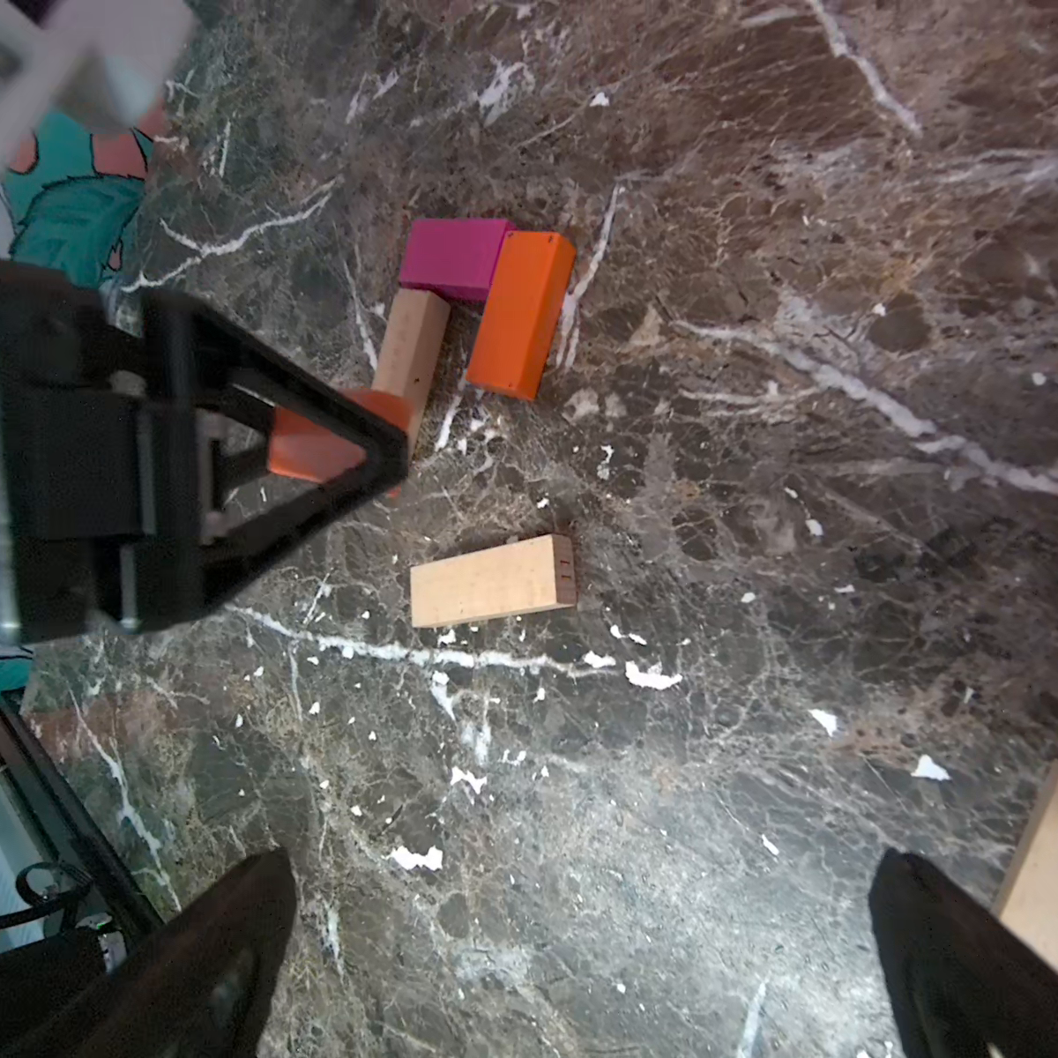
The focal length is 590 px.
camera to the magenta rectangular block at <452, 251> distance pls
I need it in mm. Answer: Approximately 265 mm.
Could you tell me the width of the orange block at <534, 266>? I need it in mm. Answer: Approximately 31 mm.
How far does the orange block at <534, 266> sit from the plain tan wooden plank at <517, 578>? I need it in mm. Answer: Approximately 117 mm.
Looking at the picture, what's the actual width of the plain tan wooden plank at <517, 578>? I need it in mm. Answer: Approximately 25 mm.
